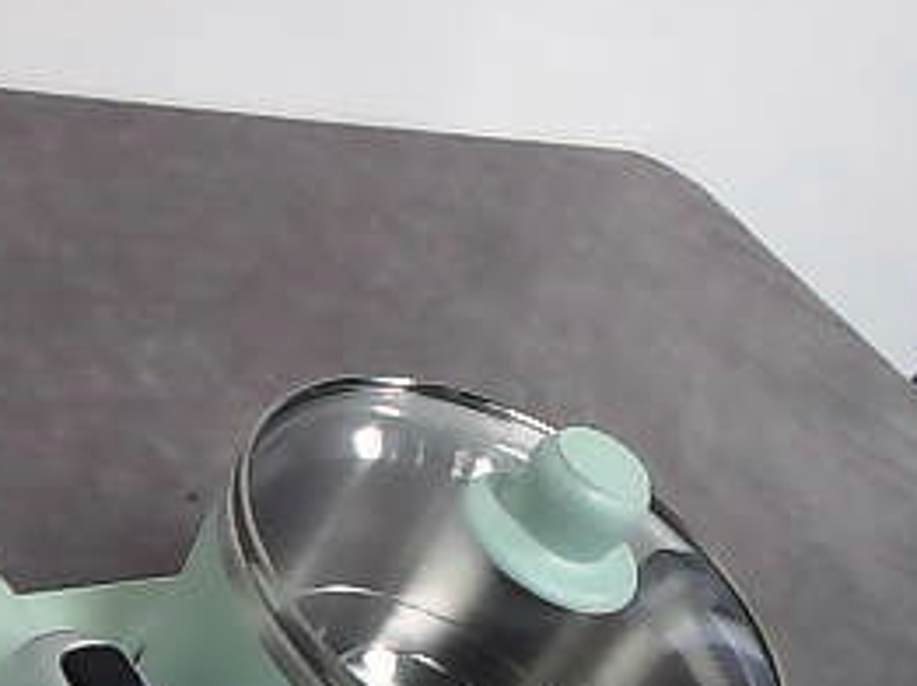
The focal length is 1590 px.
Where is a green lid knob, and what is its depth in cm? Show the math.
Pixel: (554, 519)
Edge pixels: (531, 455), (622, 605)
Size in the image = √((622 − 531)² + (605 − 455)²) = 175 px
Real size ≈ 4.2 cm
Depth = focal length × real size / size in the image = 1590 × 4.2 / 175 = 38.2 cm
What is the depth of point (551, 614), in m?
0.385
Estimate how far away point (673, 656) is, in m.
0.416
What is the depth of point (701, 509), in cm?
78.5
